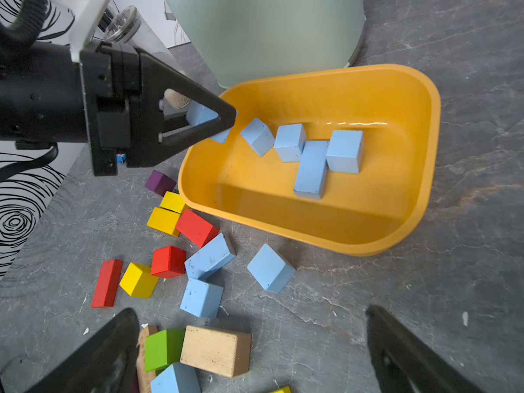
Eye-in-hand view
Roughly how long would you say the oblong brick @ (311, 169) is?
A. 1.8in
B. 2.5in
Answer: B
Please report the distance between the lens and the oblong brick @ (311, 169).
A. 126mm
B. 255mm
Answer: B
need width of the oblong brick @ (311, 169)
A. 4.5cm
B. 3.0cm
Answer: B
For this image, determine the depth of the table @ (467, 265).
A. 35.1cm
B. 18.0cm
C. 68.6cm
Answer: B
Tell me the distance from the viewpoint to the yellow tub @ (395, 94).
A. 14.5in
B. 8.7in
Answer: B
